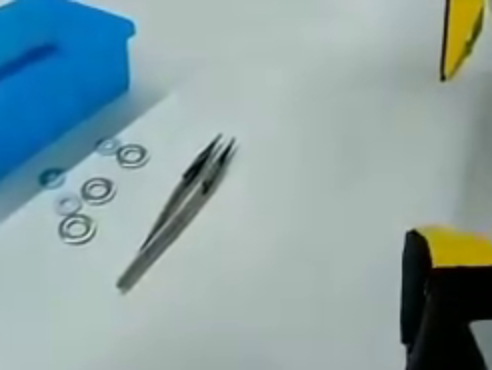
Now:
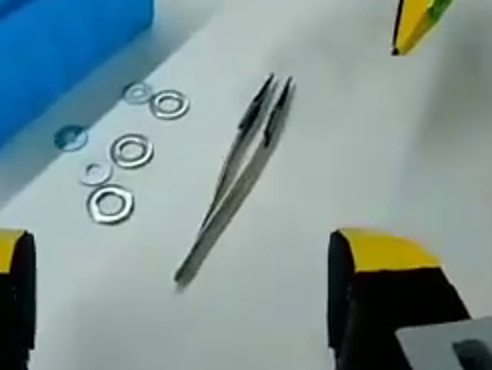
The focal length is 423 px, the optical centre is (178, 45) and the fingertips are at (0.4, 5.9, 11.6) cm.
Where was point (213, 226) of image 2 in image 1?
[152, 249]
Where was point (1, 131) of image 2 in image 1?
out of view
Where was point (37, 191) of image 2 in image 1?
[20, 217]
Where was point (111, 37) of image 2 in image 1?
[92, 98]
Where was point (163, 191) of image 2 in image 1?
[118, 221]
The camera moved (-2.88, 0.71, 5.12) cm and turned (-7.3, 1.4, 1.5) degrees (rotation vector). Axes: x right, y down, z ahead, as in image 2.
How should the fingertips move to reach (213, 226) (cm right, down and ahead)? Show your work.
Same point in image 1: (152, 249)
Lens distortion: too large to triangulate
Depth by eye ≈ 15.7 cm
Right of the camera ≈ 1.4 cm
Down from the camera ≈ 7.2 cm
From the fingertips = (right, down, depth) - fingertips = (1.4, 7.2, 15.7) - (0.4, 5.9, 11.6) = (1.0, 1.3, 4.1) cm
Between the fingers? no
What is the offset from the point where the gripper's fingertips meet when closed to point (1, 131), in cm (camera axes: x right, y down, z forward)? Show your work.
Same point in image 1: out of view, so can't triangulate
Depth by eye ≈ 18.7 cm
Right of the camera ≈ -8.5 cm
Down from the camera ≈ 4.1 cm
From the fingertips = (right, down, depth) - fingertips = (-8.5, 4.1, 18.7) - (0.4, 5.9, 11.6) = (-8.9, -1.8, 7.1) cm
Between the fingers? no
